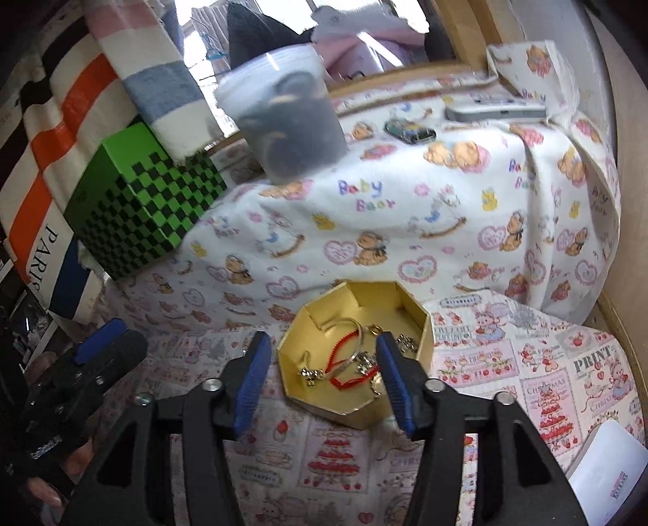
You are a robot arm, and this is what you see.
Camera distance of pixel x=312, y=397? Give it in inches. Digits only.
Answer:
7.8
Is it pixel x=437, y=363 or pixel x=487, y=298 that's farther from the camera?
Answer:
pixel x=487, y=298
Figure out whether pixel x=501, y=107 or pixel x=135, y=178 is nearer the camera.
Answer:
pixel x=501, y=107
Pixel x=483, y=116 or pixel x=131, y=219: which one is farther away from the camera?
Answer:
pixel x=131, y=219
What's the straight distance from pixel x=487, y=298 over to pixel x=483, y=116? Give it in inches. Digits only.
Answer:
6.7
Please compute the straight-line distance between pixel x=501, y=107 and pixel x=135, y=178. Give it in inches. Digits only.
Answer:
13.0
